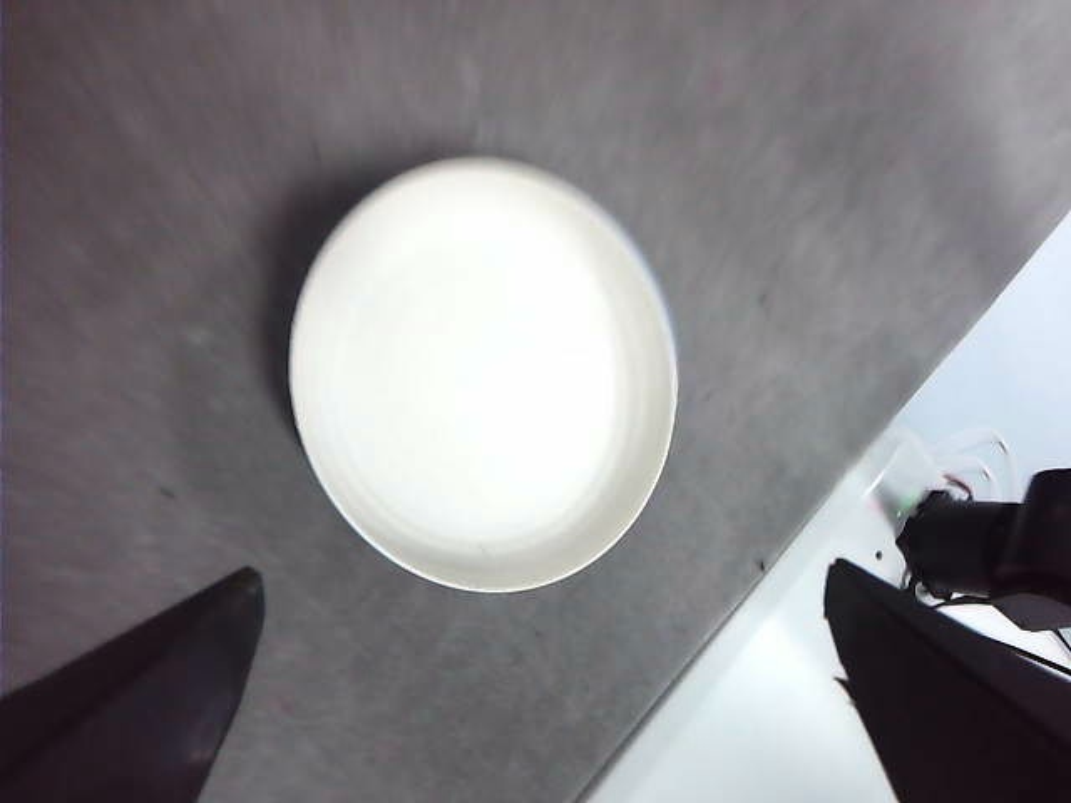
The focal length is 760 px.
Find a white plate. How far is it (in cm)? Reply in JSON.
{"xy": [487, 377], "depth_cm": 38.8}
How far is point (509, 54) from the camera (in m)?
0.408
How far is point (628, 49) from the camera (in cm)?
43.9
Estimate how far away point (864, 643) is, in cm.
10.7
